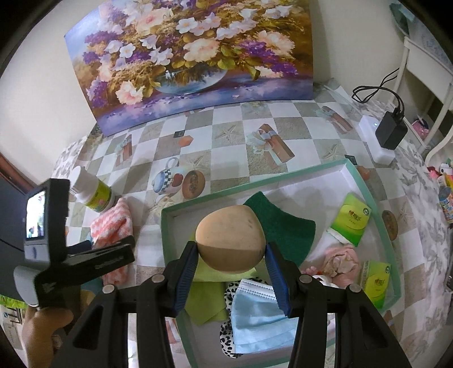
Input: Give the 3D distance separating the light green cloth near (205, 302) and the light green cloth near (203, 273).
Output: roughly 1.7 inches
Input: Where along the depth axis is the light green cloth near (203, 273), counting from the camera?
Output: roughly 7.1 inches
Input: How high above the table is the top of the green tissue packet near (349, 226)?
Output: roughly 1.0 inches
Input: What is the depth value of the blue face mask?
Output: roughly 4.8 inches
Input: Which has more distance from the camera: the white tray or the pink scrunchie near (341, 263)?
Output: the white tray
